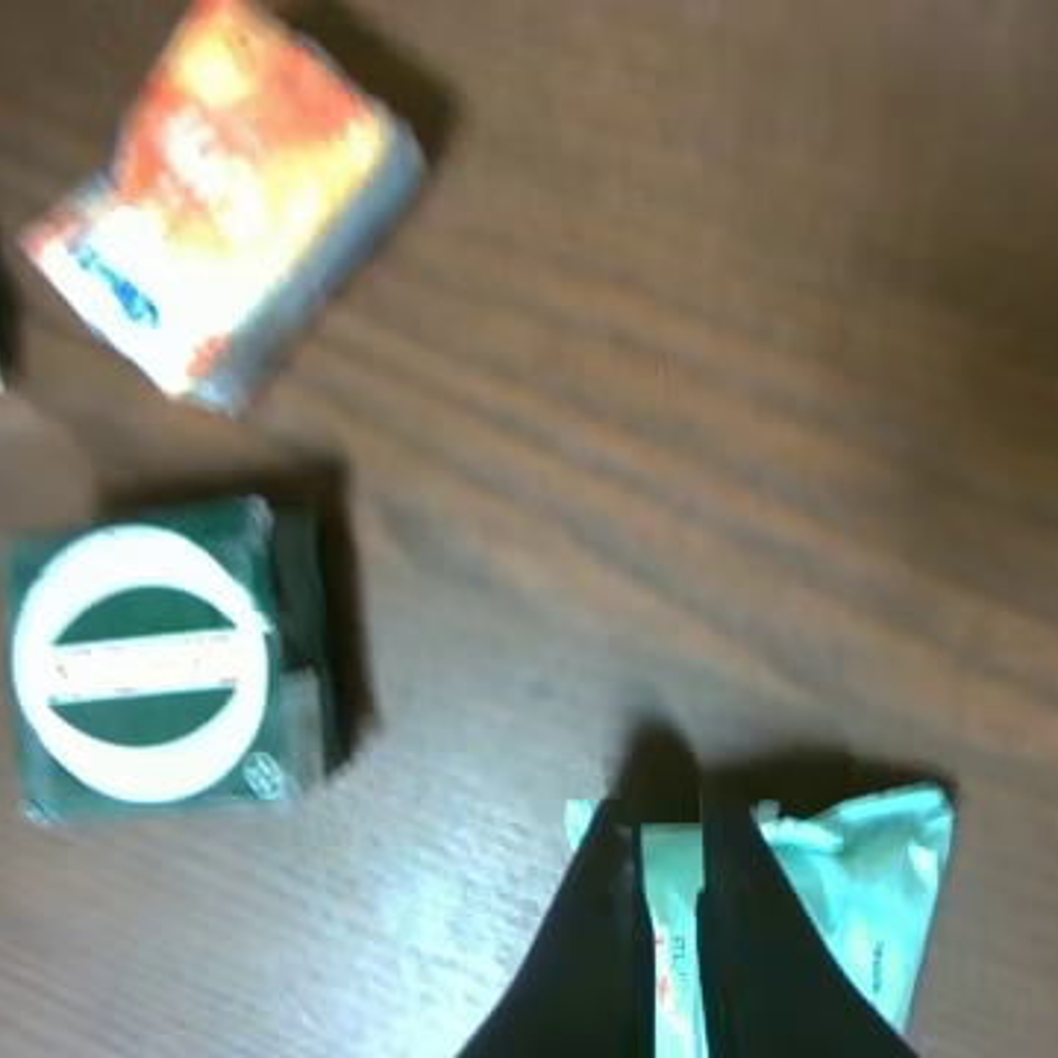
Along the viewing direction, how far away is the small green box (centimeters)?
19.8 cm
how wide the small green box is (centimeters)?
6.7 cm
